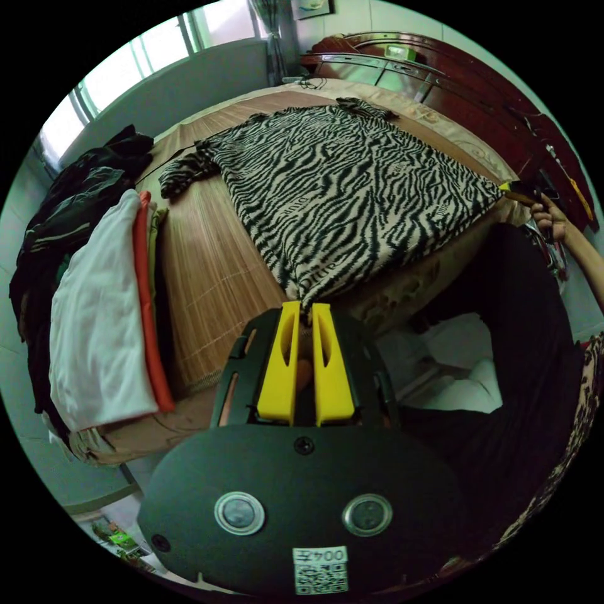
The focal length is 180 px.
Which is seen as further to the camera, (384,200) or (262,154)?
(262,154)

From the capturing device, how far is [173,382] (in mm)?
280

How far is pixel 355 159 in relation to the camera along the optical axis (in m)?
0.416

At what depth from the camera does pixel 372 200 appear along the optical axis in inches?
14.27

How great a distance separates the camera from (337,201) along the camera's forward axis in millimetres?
366

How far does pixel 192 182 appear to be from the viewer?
447 mm

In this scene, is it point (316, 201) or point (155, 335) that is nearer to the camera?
point (155, 335)

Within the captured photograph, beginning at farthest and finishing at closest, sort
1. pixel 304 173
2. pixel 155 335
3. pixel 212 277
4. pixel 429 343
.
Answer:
pixel 429 343 → pixel 304 173 → pixel 212 277 → pixel 155 335

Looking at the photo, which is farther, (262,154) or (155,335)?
(262,154)

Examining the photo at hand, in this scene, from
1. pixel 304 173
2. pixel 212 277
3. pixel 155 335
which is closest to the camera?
pixel 155 335

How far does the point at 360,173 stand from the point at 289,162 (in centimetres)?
21.4

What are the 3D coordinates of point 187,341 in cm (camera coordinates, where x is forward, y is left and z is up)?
(30.0, 23.1, -6.5)

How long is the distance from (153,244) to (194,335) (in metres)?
0.259

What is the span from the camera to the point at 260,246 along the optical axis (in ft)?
1.098

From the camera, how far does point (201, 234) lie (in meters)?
0.367

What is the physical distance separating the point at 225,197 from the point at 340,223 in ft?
1.051

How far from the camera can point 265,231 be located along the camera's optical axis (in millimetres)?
350

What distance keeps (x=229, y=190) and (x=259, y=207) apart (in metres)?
0.116

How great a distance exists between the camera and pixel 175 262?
0.353m

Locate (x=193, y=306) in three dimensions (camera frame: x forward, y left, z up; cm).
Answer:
(31.6, 22.5, 0.3)

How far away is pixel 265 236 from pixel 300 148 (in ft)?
1.324

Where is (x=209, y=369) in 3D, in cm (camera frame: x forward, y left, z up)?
(28.5, 17.4, -11.2)

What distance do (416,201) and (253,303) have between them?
0.464 metres
